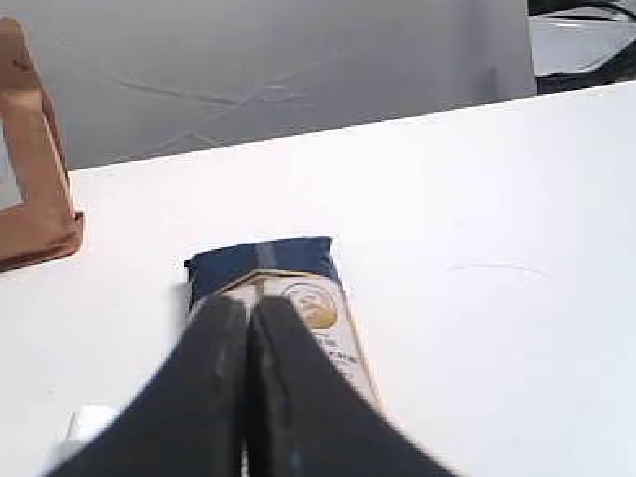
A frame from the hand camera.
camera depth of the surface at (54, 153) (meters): 0.561
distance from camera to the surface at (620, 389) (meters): 0.396
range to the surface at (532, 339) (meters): 0.433
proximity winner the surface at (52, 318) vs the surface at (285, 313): surface at (285, 313)
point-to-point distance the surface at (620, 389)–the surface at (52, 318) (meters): 0.329
